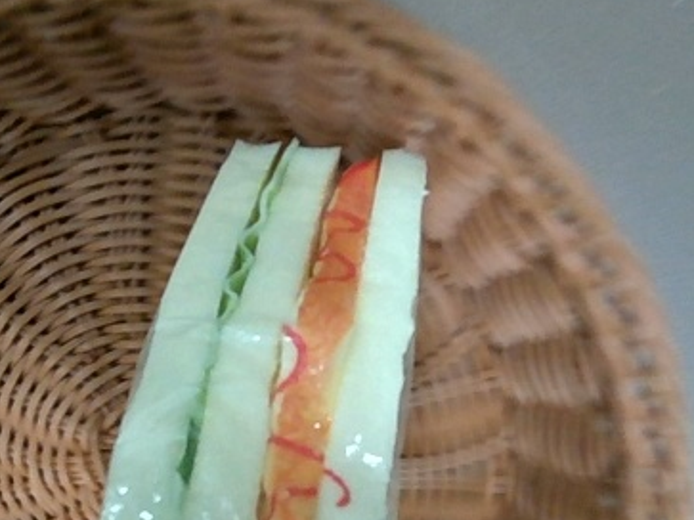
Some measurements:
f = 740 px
the spot at pixel (637, 65) / the sandwich @ (262, 457) distance - 16.8cm
d(the spot at pixel (358, 299), the spot at pixel (301, 442)) - 3.1cm
depth at the spot at pixel (673, 8) - 22.0cm
depth order the spot at pixel (358, 299) vs the sandwich @ (262, 457) - farther - the spot at pixel (358, 299)
farther of the spot at pixel (637, 65) and the spot at pixel (228, 295) - the spot at pixel (637, 65)
the spot at pixel (16, 94) to the spot at pixel (228, 295) straight line - 11.0cm
extra camera distance the spot at pixel (658, 270) compared to the spot at pixel (301, 442) - 10.7cm
